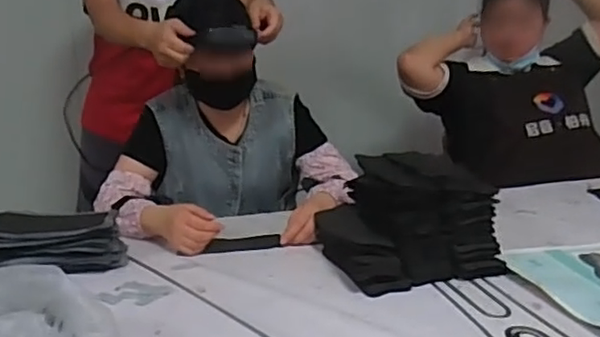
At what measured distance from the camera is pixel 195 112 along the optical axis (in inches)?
51.84

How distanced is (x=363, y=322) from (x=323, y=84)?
5.390ft

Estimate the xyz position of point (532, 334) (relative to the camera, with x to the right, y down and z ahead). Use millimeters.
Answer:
(275, 199, 771)

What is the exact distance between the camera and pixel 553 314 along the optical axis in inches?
32.12

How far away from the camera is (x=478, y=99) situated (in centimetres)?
158.2

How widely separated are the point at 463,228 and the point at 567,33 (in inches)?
41.17

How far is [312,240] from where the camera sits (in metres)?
1.070

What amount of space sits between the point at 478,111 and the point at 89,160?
105.4 cm

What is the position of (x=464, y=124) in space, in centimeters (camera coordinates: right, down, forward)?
(41.6, -11.4, 161.6)

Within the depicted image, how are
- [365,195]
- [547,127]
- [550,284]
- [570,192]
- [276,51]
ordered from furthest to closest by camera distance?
[276,51] → [547,127] → [570,192] → [365,195] → [550,284]

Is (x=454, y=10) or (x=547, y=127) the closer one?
(x=547, y=127)

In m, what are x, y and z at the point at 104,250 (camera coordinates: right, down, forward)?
(-0.325, 0.136, 0.999)

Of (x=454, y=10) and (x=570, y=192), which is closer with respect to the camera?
(x=570, y=192)

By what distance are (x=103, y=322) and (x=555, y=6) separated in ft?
4.950

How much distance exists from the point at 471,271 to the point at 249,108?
62.8cm

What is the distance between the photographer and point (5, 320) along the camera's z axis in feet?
1.964

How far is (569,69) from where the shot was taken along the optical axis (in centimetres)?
170.2

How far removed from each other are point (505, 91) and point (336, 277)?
946mm

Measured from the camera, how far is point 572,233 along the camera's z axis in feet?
3.519

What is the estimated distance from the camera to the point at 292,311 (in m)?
0.845

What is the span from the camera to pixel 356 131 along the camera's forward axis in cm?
247.2

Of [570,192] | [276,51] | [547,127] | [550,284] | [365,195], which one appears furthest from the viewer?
[276,51]

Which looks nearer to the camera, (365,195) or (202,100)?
(365,195)
